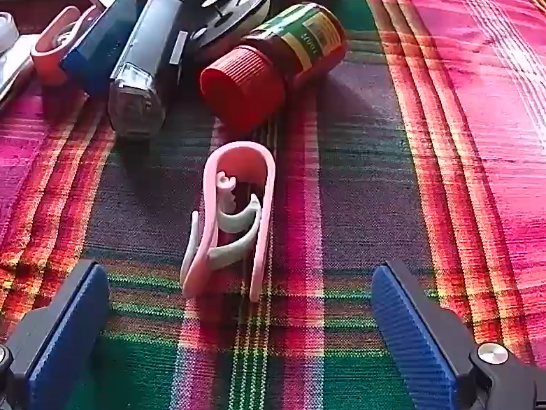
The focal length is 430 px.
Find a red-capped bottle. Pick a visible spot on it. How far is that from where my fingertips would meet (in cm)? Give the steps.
Where the fingertips would meet: pixel (240, 274), depth ~ 12.9 cm
Red-capped bottle: pixel (303, 41), depth ~ 15.4 cm
Forward = object depth - fingertip depth = 15.4 - 12.9 = 2.5 cm
Right of the fingertips ~ 2.4 cm
Down from the fingertips ~ -7.9 cm
Distance = sqrt(forward**2 + right**2 + down**2) = sqrt(2.5**2 + 2.4**2 + (-7.9)**2) = 8.6 cm
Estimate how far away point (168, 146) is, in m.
0.159
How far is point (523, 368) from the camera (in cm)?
6.2
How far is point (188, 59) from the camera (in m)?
0.176
